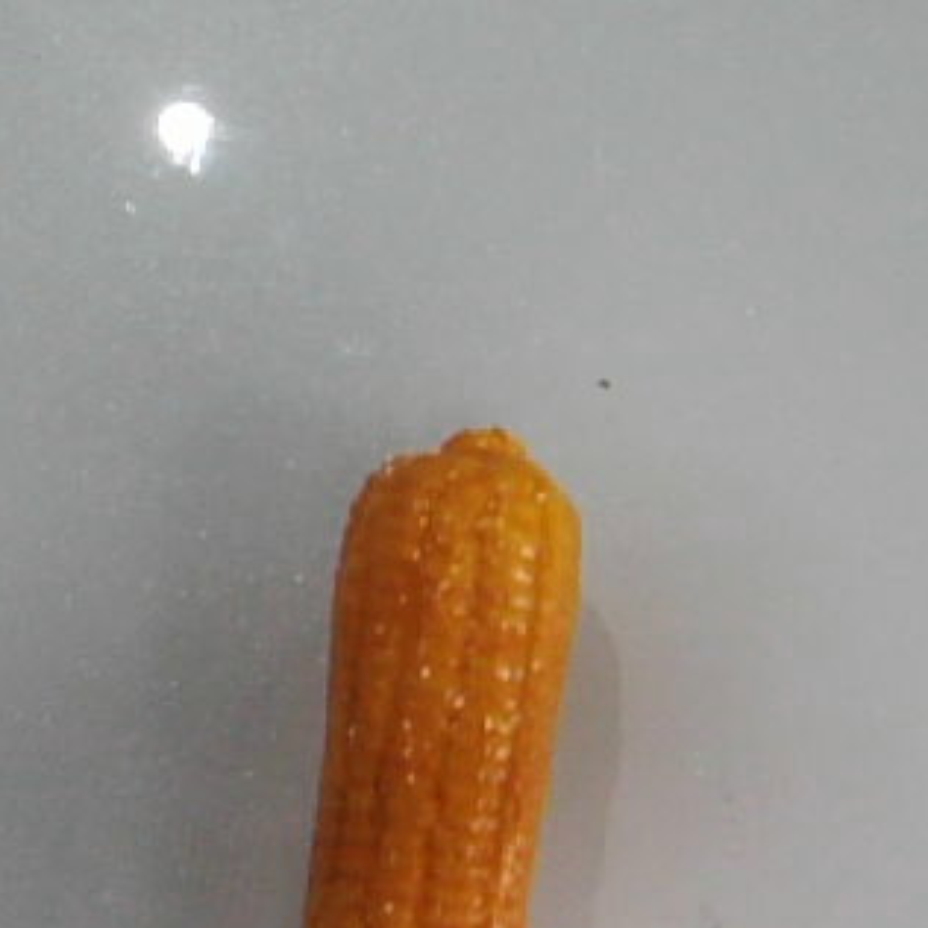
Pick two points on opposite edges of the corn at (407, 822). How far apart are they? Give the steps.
True size ≈ 3.8 cm
Opposite edges: (318, 814), (534, 834)
Size in the image = √((534 − 318)² + (834 − 814)²) = 217 px
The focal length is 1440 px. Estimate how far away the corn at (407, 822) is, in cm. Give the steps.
Distance from the camera = focal length × true size / size in the image = 1440 × 3.8 / 217 = 25.2 cm
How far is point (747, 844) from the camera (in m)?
0.285
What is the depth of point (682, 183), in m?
0.306
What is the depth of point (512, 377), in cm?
29.8
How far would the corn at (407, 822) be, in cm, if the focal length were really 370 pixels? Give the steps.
Distance from the camera = focal length × true size / size in the image = 370 × 3.8 / 217 = 6.5 cm
